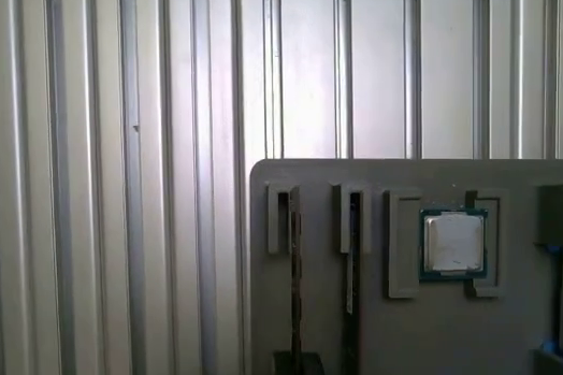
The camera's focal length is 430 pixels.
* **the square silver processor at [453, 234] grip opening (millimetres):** 32
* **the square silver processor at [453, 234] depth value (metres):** 0.22
